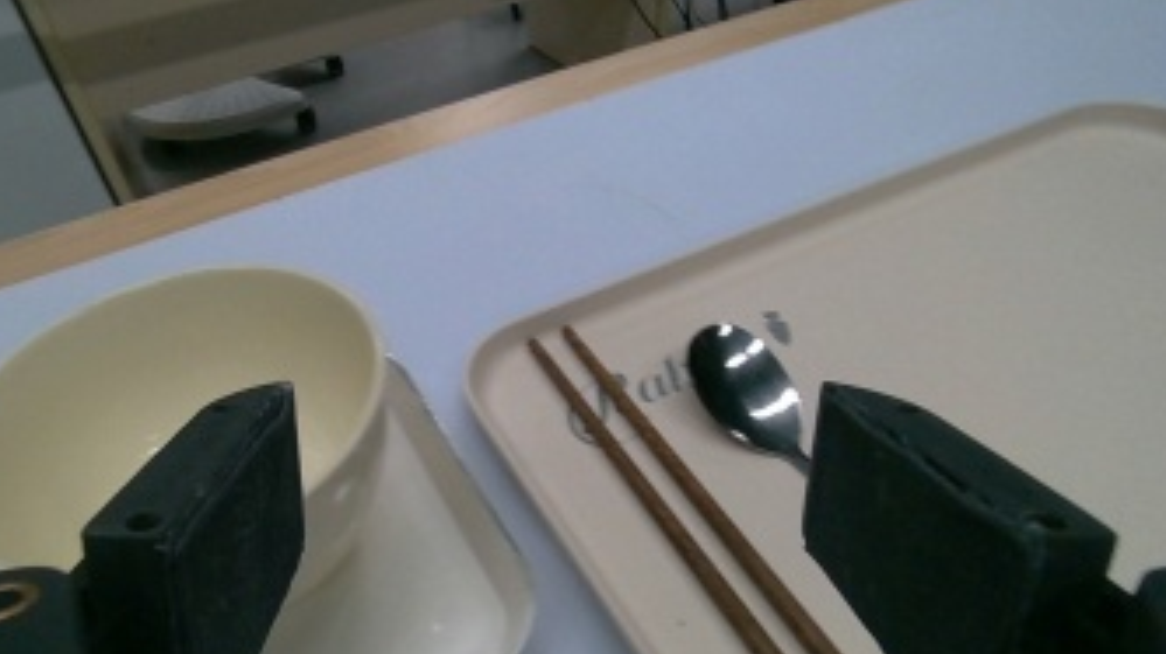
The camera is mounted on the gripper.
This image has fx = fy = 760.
Q1. Tell me how long the metal spoon located at (740,379) is, end to end. Give it in cm.
A1. around 4.9 centimeters

Q2. Exceeds 1.5 centimeters in width: the metal spoon located at (740,379)? Write 1 for yes and 0 for no.
A2. 1

Q3. Which is nearer to us in this shot, the beige tray located at (992,288) or the bowl located at (222,330)?
A3. the bowl

